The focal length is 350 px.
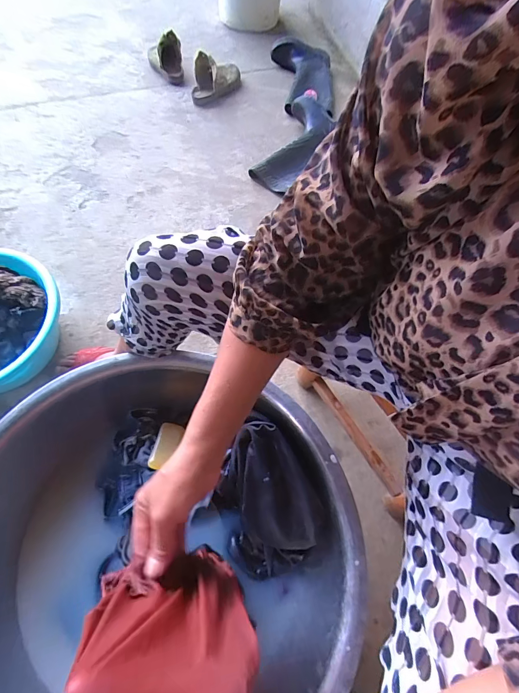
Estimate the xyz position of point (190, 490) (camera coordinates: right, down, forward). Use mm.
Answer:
(-68, 142, 337)

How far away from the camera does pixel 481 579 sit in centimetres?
31.0

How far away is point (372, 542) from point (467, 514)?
1.407 ft

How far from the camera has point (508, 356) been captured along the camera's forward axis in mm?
205

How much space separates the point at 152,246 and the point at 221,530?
522 millimetres

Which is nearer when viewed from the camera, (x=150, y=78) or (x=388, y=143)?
(x=388, y=143)

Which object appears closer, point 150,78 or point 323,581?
point 323,581

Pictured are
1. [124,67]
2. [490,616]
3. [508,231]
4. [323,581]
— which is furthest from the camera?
[124,67]

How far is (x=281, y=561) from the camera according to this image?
0.623 m

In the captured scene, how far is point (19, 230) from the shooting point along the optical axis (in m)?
1.007

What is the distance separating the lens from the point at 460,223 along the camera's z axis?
0.210 m

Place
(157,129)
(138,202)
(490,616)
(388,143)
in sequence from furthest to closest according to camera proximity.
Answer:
1. (157,129)
2. (138,202)
3. (490,616)
4. (388,143)

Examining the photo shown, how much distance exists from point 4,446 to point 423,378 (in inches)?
25.39

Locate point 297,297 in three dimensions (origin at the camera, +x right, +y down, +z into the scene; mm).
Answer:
(38, -48, 350)

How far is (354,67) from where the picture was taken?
154.2 cm

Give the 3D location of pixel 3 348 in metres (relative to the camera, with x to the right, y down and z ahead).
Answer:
(-0.561, 0.005, 0.742)

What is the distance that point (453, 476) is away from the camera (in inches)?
14.72

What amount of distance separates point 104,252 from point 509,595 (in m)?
1.072

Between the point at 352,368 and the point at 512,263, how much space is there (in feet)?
0.902

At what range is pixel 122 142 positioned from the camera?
3.958ft

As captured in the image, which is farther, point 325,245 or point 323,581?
point 323,581

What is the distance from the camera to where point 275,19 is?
1786 millimetres

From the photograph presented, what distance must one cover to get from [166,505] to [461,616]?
0.909 feet
